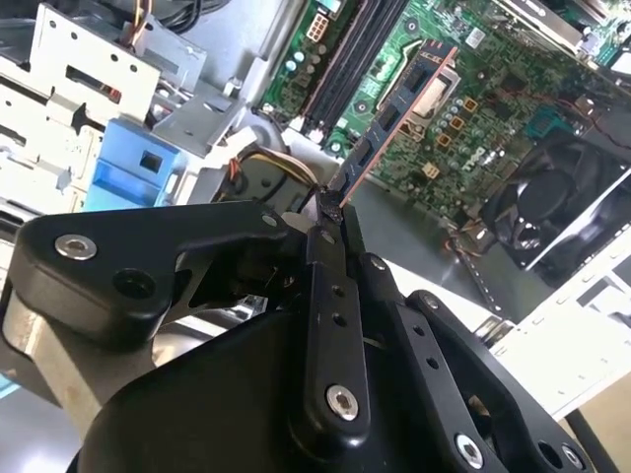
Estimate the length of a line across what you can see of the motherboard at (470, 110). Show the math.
Actual span: about 28.7 cm
Endpoints: (262, 107), (601, 112)
Apparent span = sqrt((601 - 262)^2 + (112 - 107)^2) = 339 px
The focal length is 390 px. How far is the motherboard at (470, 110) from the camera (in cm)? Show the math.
Depth = focal length * actual span / apparent span = 390 * 28.7 / 339 = 33.0 cm
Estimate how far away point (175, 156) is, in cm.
21.8
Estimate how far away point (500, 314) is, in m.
0.30
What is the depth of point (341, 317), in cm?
8.4
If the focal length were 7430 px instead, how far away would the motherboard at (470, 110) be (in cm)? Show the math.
Depth = focal length * actual span / apparent span = 7430 * 28.7 / 339 = 629.0 cm
